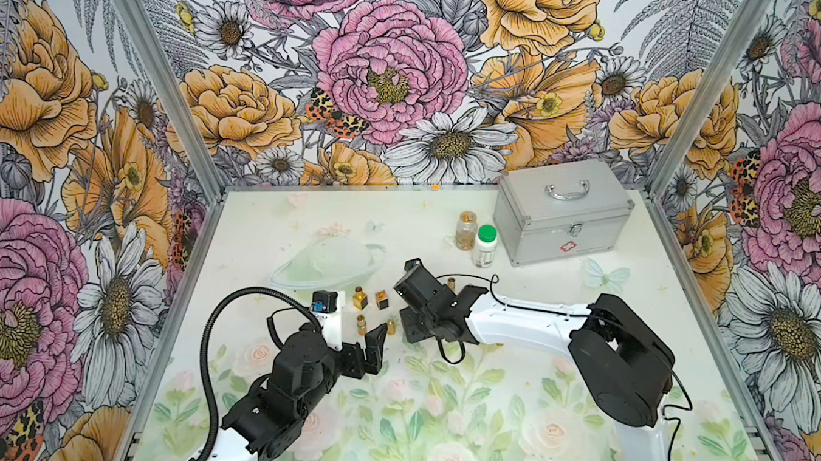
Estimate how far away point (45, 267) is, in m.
0.701
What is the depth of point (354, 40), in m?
0.960
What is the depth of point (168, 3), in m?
0.901
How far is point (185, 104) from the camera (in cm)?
106.6
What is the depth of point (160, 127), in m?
1.022
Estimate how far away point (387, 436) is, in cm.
83.8
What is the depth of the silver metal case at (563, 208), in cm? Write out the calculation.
Edges: (556, 162), (570, 255)
Physical span: about 21.7 cm
Span in the image = sqrt((570 - 556)^2 + (255 - 162)^2) = 94 px
Focal length: about 460 px
Distance = focal length * physical span / span in the image = 460 * 21.7 / 94 = 106.2 cm
